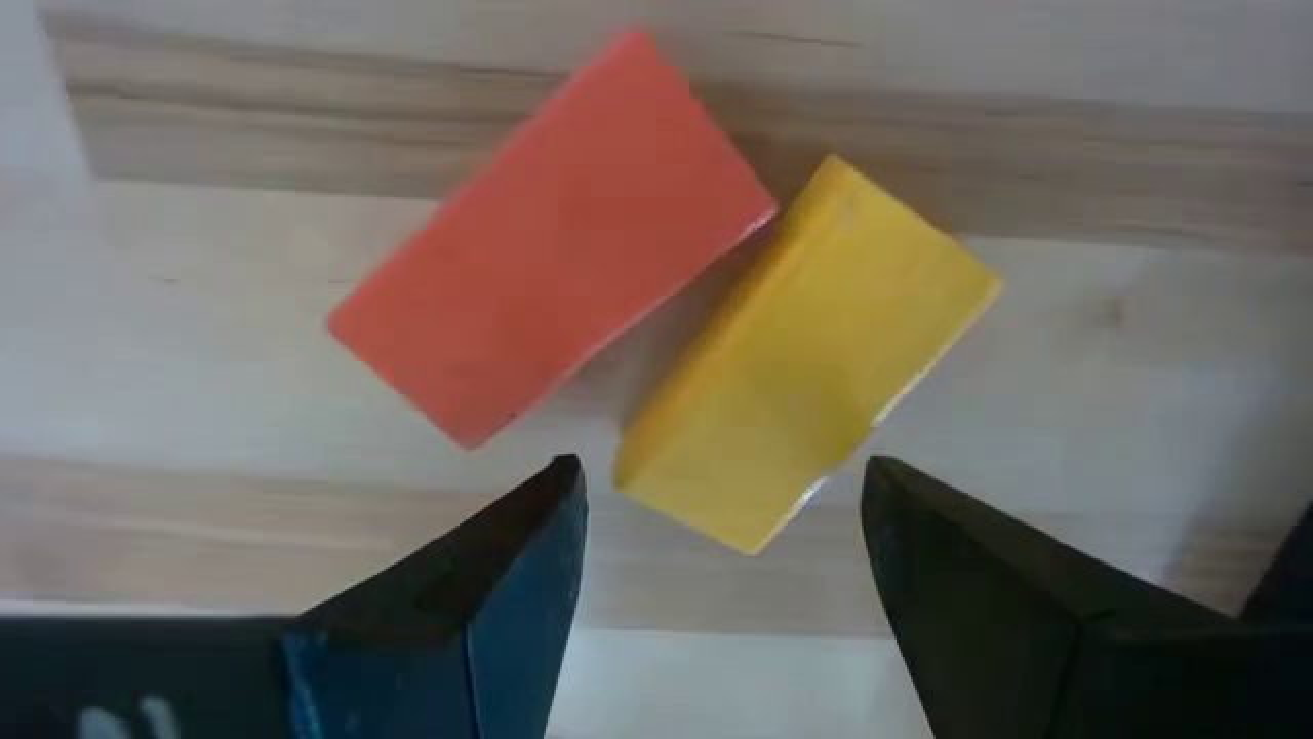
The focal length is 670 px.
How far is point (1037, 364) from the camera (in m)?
0.118
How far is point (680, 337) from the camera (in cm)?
11.4
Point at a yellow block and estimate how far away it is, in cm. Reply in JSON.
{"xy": [864, 294], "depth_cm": 9.4}
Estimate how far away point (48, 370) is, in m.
0.114
